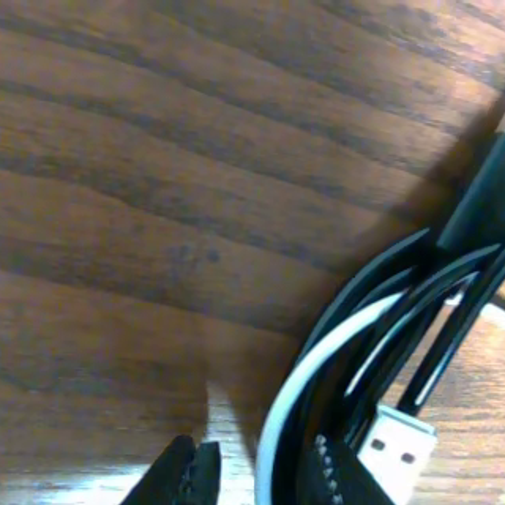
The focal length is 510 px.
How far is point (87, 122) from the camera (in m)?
0.086
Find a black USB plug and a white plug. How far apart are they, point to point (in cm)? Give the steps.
Black USB plug: at (497, 198), depth ≈ 10.3 cm
White plug: at (400, 442), depth ≈ 9.8 cm
Gap in the image plane ≈ 5.2 cm
Depth gap = 10.3 − 9.8 = 0.5 cm
Straight-line distance = √(gap in the image plane² + depth gap²) = √(5.2² + 0.5²) = 5.2 cm
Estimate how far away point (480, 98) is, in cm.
10.7
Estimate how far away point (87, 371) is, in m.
0.093
